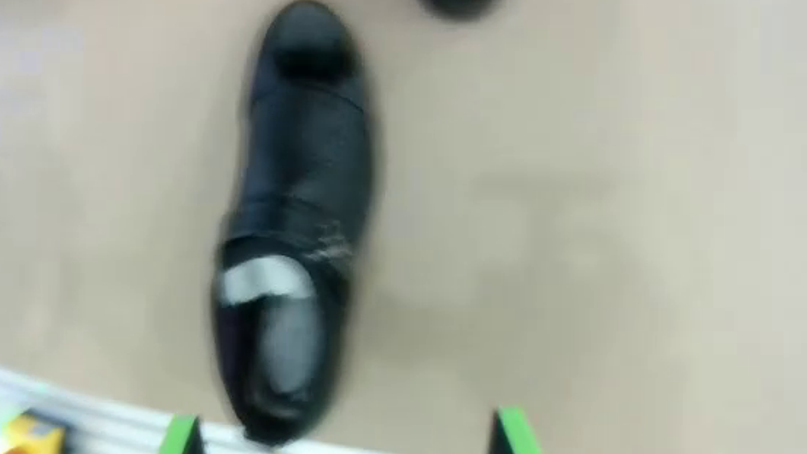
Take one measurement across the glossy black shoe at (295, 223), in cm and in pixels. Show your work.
Actual span ≈ 7.7 cm
Edge pixels: (232, 212), (361, 236)
Span in the image = √((361 − 232)² + (236 − 212)²) = 131 px
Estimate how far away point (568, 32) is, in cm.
30.5
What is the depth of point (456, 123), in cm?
32.9
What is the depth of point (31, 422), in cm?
56.8
